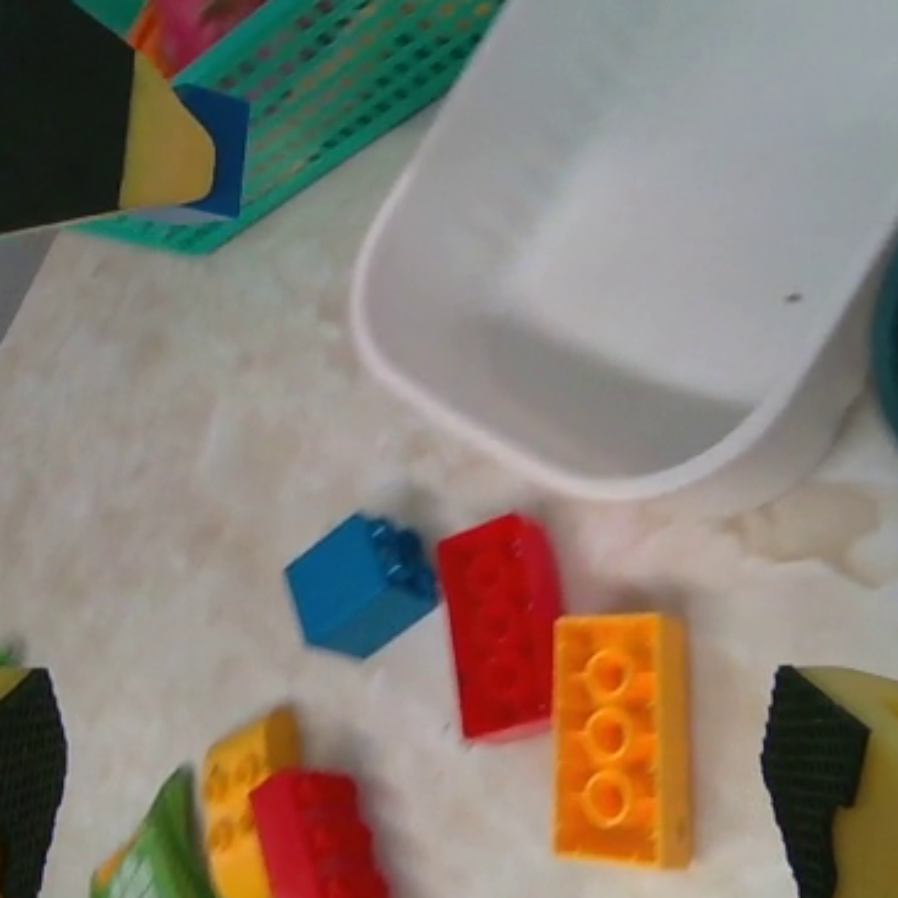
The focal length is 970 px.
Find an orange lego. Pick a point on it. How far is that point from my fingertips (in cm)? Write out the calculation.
Where the fingertips would meet: at (418, 716), depth ≈ 9.3 cm
Orange lego: at (620, 666), depth ≈ 27.1 cm
Forward = object depth − fingertip depth = 27.1 − 9.3 = 17.8 cm
Right of the fingertips ≈ 5.8 cm
Down from the fingertips ≈ 5.3 cm
Total distance = √(forward² + right² + down²) = √(17.8² + 5.8² + 5.3²) = 19.5 cm
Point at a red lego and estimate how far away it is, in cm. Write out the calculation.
Pixel: (495, 568)
Edge pixels: (490, 522), (523, 735)
Span in pixels = √((523 − 490)² + (735 − 522)²) = 216 px
True span ≈ 6.5 cm
Distance = focal length × true span ÷ span in pixels = 970 × 6.5 ÷ 216 = 29.2 cm
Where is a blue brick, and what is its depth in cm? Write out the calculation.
Pixel: (365, 586)
Edge pixels: (302, 628), (420, 541)
Span in pixels = √((420 − 302)² + (628 − 541)²) = 147 px
True span ≈ 5.1 cm
Distance = focal length × true span ÷ span in pixels = 970 × 5.1 ÷ 147 = 33.7 cm
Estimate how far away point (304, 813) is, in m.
0.30
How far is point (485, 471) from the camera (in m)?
0.35
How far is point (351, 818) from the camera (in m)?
0.31
